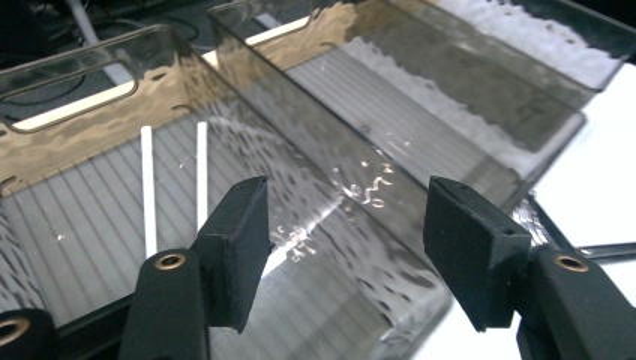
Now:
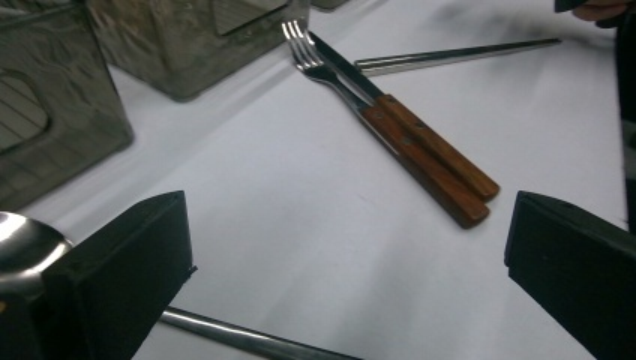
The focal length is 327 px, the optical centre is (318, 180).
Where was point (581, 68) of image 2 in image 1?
out of view
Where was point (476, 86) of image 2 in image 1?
out of view
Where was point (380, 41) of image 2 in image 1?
[591, 205]
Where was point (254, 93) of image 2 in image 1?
hidden
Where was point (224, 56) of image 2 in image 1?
hidden
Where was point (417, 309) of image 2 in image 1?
out of view
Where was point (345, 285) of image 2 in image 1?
out of view
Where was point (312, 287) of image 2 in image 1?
out of view
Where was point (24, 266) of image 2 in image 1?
out of view
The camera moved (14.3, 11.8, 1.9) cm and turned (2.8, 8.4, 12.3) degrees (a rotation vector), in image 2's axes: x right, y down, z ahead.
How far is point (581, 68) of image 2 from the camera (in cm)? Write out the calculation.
Match in image 1: out of view, so can't triangulate
Estimated depth ≈ 30.5 cm
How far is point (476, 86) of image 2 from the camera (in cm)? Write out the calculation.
Match in image 1: out of view, so can't triangulate
Estimated depth ≈ 26.5 cm
